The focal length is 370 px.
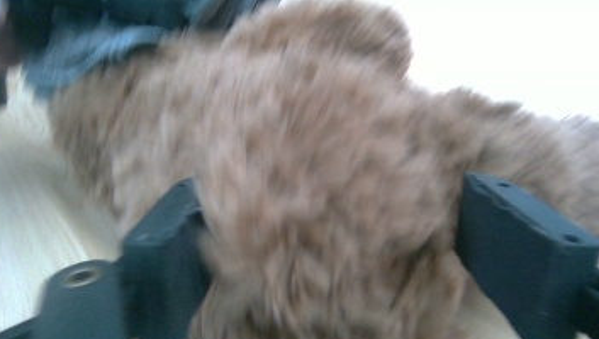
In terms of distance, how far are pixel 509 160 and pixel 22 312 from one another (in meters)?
0.249

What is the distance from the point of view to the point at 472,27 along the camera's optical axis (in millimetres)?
409

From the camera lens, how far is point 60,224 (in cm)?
24.3

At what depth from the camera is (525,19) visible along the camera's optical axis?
415mm

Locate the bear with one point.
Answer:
(321, 165)

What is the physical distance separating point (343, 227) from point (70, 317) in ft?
0.191

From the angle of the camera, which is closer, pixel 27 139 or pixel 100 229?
pixel 100 229

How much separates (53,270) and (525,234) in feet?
0.791

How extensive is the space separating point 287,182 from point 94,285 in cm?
4.6

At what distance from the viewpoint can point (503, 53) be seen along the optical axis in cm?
36.3

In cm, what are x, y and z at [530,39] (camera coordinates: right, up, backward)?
(24.0, 13.5, -37.8)

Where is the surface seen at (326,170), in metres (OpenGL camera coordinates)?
(0.007, 0.000, -0.094)

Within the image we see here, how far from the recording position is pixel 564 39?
37.2 centimetres

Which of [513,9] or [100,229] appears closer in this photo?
[100,229]

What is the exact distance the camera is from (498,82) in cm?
32.5

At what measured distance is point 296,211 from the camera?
0.294 feet

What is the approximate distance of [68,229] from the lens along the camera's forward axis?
0.785ft

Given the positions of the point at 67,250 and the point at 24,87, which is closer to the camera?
the point at 67,250
